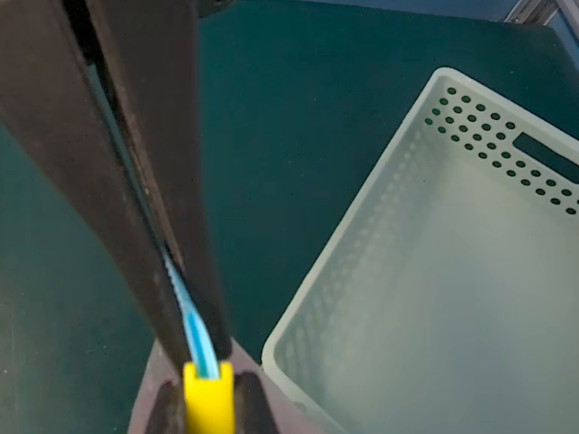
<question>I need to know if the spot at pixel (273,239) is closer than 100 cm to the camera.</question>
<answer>yes</answer>
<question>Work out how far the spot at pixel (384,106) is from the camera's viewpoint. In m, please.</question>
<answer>0.606 m</answer>
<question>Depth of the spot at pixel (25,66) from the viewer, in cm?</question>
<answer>7.2 cm</answer>
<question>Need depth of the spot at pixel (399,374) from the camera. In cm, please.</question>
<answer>46.0 cm</answer>
